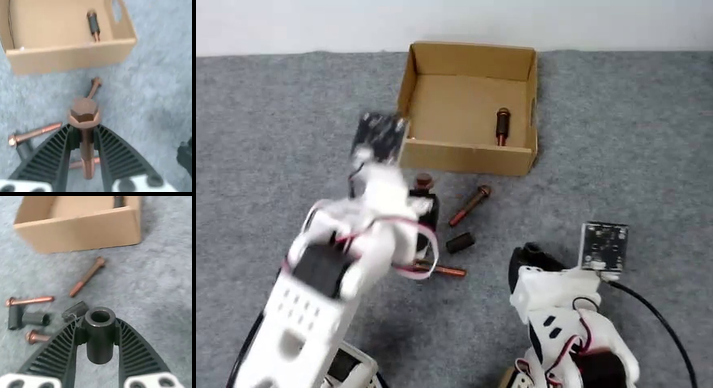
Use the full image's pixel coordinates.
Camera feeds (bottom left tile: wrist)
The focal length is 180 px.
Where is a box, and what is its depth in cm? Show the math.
Location: (79, 234)
Edge pixels: (13, 224), (140, 224)
Apparent span = 140 - 13 = 127 px
True span ≈ 18.8 cm
Depth = focal length × true span / apparent span = 180 × 18.8 / 127 = 26.6 cm
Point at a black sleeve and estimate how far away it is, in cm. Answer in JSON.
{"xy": [99, 344], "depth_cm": 11.9}
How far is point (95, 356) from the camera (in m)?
0.127
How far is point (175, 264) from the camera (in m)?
0.249
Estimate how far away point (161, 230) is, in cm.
28.0
